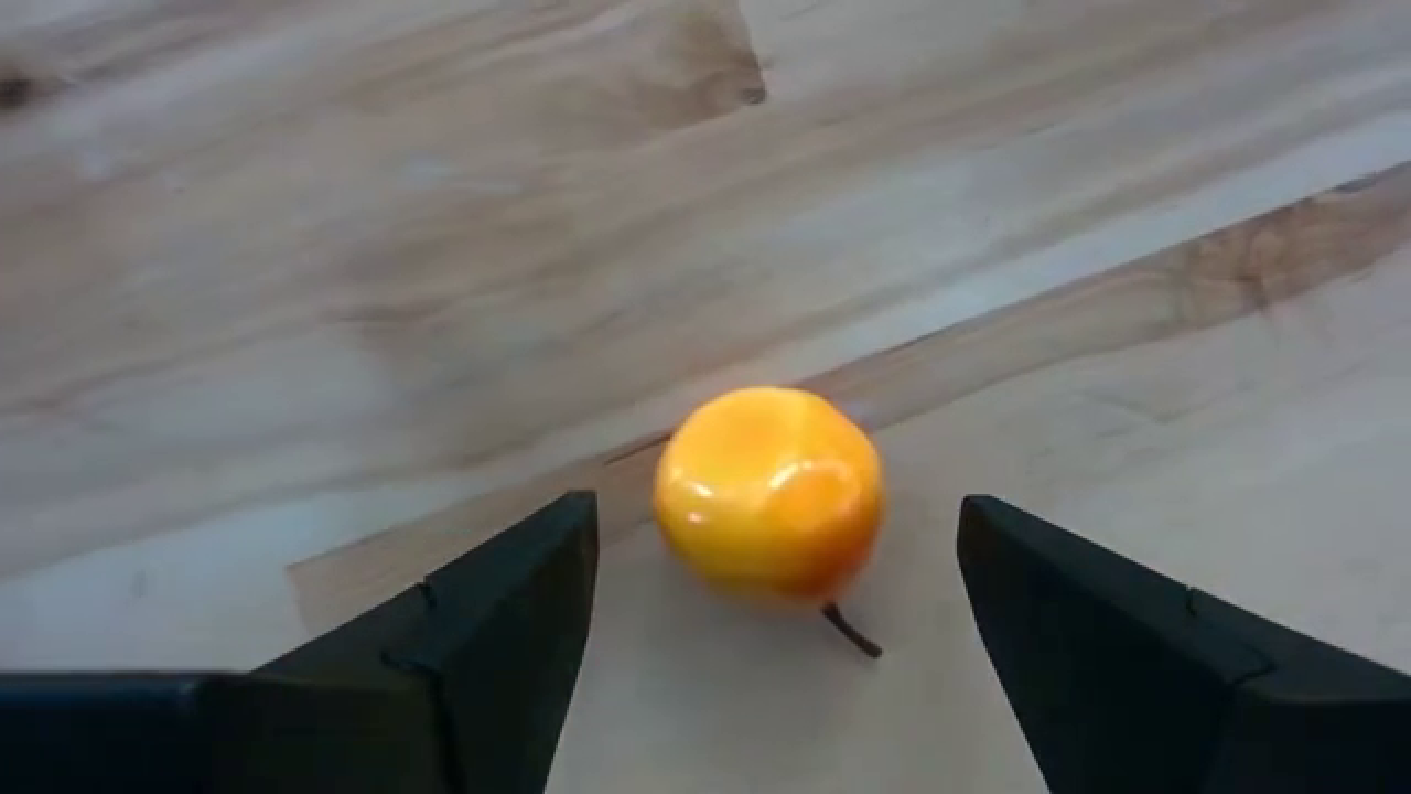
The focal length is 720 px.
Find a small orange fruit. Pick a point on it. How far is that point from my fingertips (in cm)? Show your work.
Where the fingertips would meet: pixel (776, 527), depth ≈ 11.0 cm
Small orange fruit: pixel (772, 490), depth ≈ 9.2 cm
Ahead = object depth − fingertip depth = 9.2 − 11.0 = -1.8 cm
Right of the fingertips ≈ -0.2 cm
Down from the fingertips ≈ -0.8 cm
Distance = √(ahead² + right² + down²) = √((-1.8)² + (-0.2)² + (-0.8)²) = 2.0 cm
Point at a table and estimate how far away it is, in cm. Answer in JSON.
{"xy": [334, 263], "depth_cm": 11.1}
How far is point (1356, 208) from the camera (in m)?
0.12
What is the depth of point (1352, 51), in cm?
12.1
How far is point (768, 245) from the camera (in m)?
0.12
